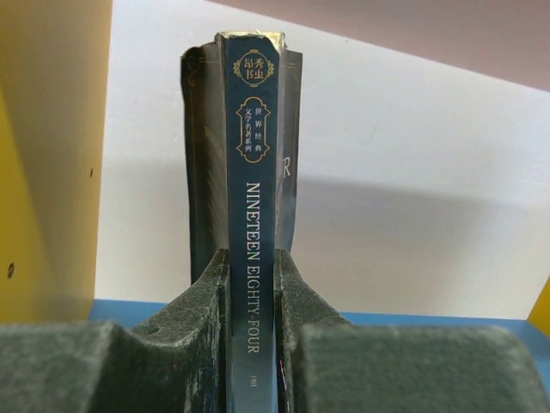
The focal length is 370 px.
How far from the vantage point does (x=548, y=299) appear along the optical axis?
42.7cm

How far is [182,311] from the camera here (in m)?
0.084

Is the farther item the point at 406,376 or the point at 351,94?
the point at 351,94

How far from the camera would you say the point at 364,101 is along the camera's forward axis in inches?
16.11

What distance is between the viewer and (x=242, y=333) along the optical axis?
12.7 cm

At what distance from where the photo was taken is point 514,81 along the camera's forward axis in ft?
1.412

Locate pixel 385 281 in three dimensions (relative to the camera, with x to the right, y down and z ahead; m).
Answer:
(0.150, 0.103, 0.508)

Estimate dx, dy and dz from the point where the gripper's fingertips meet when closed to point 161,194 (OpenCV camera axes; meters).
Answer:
(-0.115, -0.032, 0.258)

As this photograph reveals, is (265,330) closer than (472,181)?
Yes

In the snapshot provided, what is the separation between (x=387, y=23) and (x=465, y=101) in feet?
0.445

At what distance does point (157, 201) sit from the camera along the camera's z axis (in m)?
0.408

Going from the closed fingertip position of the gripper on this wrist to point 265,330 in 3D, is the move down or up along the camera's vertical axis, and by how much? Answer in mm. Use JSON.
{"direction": "down", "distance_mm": 23}

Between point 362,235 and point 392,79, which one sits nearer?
point 392,79

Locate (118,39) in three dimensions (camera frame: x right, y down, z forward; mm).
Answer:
(-146, -156, 344)

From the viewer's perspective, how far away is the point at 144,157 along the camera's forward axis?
389 mm

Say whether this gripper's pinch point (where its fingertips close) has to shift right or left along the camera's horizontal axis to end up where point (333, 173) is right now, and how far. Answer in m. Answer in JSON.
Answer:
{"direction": "right", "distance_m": 0.077}

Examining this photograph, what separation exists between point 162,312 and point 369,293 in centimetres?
46.3

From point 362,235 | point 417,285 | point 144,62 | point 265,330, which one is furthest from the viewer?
point 417,285

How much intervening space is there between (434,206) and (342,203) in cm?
12.7

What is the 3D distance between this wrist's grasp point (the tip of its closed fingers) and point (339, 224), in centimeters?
32.4

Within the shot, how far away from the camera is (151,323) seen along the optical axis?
77 mm

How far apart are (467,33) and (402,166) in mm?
154

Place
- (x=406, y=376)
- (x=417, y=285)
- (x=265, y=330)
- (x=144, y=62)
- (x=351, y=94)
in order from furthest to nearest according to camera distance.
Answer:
(x=417, y=285) > (x=351, y=94) > (x=144, y=62) > (x=265, y=330) > (x=406, y=376)

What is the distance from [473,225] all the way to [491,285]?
0.115 metres

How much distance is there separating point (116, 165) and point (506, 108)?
45.3 cm

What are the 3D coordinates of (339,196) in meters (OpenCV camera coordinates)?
(0.077, -0.012, 0.447)

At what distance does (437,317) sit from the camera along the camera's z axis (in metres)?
0.500
